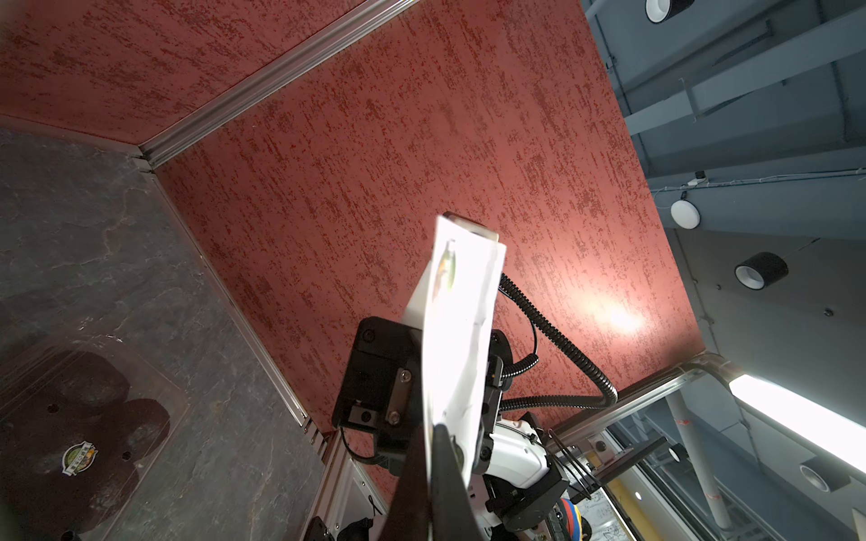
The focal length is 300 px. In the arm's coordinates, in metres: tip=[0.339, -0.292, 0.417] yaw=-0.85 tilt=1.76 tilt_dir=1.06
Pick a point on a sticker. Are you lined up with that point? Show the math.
Sticker: pixel (79, 455)
Going straight down, the gripper lands: below the image
Error right in the image ≈ -0.050 m
Error up in the image ≈ 0.155 m
Image right, in the arm's axes = (cos(yaw), sin(yaw)) = (cos(-0.85), sin(-0.85)) = (0.660, -0.751)
Image up, in the arm's axes = (-sin(yaw), cos(yaw)) = (0.751, 0.660)
Move = error right · image right + error up · image up = -0.050 · (0.660, -0.751) + 0.155 · (0.751, 0.660) = (0.083, 0.140) m
Goal = tip + move = (0.339, -0.292) + (0.083, 0.140) = (0.422, -0.152) m
Distance to move = √(0.083² + 0.140²) = 0.163 m
Lined up (within 0.02 m)? 0.163 ≥ 0.02, so no
